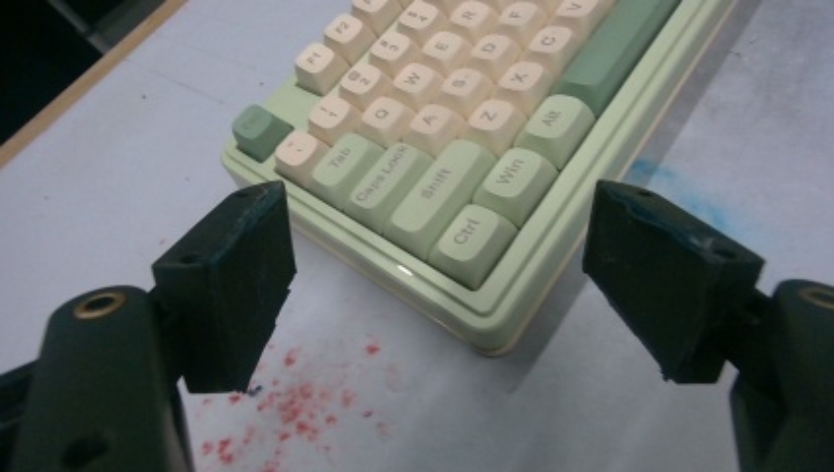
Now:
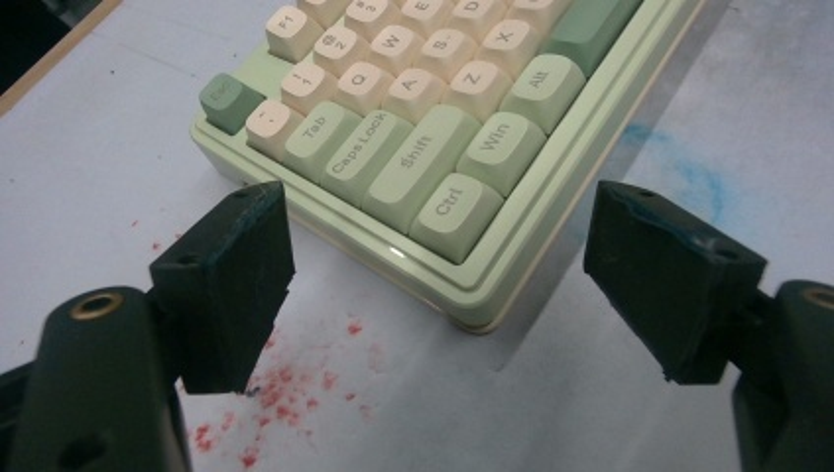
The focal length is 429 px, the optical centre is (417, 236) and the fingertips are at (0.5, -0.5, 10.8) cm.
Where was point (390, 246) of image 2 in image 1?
[410, 272]
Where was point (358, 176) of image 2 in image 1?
[381, 204]
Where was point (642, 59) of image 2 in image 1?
[648, 101]
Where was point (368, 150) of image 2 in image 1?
[390, 180]
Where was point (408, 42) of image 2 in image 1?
[428, 80]
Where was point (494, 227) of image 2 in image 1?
[509, 255]
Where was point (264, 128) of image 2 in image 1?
[292, 157]
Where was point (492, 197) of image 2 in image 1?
[507, 227]
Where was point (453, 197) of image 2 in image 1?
[470, 227]
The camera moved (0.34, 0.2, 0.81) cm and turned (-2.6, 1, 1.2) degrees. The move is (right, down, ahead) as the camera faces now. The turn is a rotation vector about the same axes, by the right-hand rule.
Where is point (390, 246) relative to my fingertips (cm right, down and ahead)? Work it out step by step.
Same point in image 1: (410, 272)
Lens distortion: small
Corrected for the turn = (410, 272) rotated by (2.6, -1, -1.2) degrees = (403, 253)
Disparity in x = 403 - 390 = 13 px
Pixels from centre = 403 - 417 = -14 px
Depth = (focal length * move right - pixels from centre * move ahead) / disparity = (429 * 0.34 - (-14) * 0.81) / 13 = (145.86 - (-11.34)) / 13 = 157.2 / 13 = 12.1 cm
Right of the camera = (x - centre x) * depth / focal length = (390 - 417) * 12.1 / 429 = -0.8 cm
Down from the camera = (y - centre y) * depth / focal length = (246 - 236) * 12.1 / 429 = 0.3 cm
From the fingertips = (right, down, depth) - fingertips = (-0.8, 0.3, 12.1) - (0.5, -0.5, 10.8) = (-1.3, 0.8, 1.3) cm
Between the fingers? maybe
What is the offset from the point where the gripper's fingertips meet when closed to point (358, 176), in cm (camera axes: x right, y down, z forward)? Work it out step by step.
Same point in image 1: (381, 204)
Lens distortion: small
Corrected for the turn = (381, 204) rotated by (2.6, -1, -1.2) degrees = (372, 185)
Disparity in x = 372 - 358 = 14 px
Pixels from centre = 372 - 417 = -45 px
Depth = (focal length * move right - pixels from centre * move ahead) / disparity = (429 * 0.34 - (-45) * 0.81) / 14 = (145.86 - (-36.45)) / 14 = 182.31 / 14 = 13.0 cm
Right of the camera = (x - centre x) * depth / focal length = (358 - 417) * 13.0 / 429 = -1.8 cm
Down from the camera = (y - centre y) * depth / focal length = (176 - 236) * 13.0 / 429 = -1.8 cm
From the fingertips = (right, down, depth) - fingertips = (-1.8, -1.8, 13.0) - (0.5, -0.5, 10.8) = (-2.3, -1.3, 2.2) cm
Between the fingers? no
